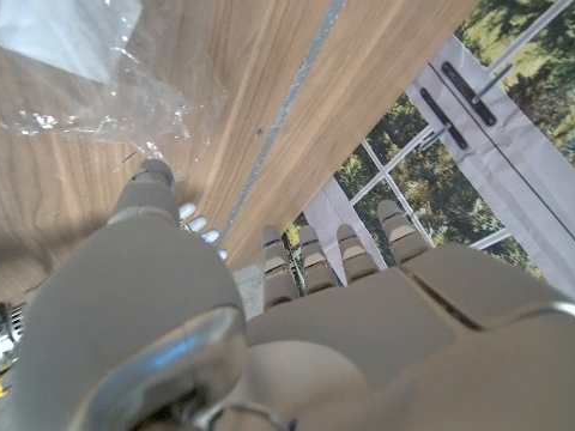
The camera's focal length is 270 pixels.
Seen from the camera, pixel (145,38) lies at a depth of 0.214 m.
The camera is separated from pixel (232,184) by 0.464 m.
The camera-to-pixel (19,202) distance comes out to 0.275 m.
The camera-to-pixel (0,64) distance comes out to 0.182 m.
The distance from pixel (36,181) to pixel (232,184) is 0.254 m.
